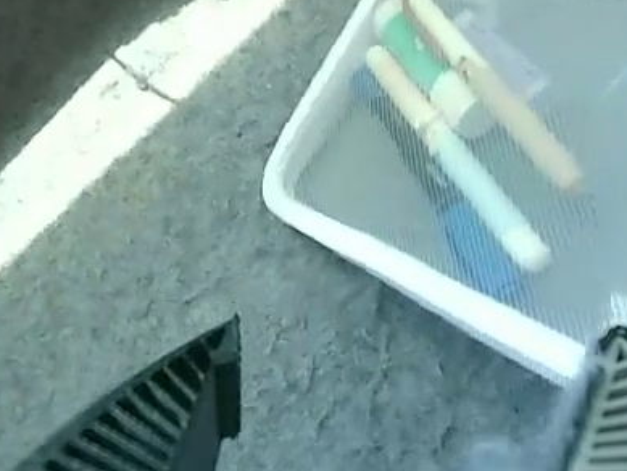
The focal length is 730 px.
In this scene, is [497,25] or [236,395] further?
[497,25]

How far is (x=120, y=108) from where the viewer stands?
379 mm

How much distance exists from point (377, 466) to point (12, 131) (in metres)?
0.263

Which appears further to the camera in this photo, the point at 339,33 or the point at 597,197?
the point at 339,33

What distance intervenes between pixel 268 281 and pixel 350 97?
95mm

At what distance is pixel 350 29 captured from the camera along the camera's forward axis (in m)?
0.349

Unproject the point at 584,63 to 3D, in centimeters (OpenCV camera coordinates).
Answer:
(11.3, -7.2, 31.5)

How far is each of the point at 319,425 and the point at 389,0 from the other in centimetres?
19.7

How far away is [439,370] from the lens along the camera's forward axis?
1.019ft

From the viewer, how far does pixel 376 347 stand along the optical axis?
1.046 feet

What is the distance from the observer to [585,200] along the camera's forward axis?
0.291 m

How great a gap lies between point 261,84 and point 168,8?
73 millimetres

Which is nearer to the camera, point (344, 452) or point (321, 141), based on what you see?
point (344, 452)

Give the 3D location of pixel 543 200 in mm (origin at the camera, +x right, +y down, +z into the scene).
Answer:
(90, -14, 293)

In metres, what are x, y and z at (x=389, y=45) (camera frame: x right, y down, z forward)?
(0.035, -0.087, 0.336)

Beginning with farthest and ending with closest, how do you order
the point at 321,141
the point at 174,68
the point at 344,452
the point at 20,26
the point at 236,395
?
1. the point at 20,26
2. the point at 174,68
3. the point at 321,141
4. the point at 344,452
5. the point at 236,395

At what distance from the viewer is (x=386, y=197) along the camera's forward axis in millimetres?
331

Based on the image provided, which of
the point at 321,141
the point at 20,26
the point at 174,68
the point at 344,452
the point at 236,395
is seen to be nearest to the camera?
the point at 236,395

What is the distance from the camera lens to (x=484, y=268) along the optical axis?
296mm

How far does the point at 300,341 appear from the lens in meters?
0.328

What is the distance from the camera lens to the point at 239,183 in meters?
0.352

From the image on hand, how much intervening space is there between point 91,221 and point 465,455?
0.212 m

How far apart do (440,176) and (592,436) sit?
0.761ft
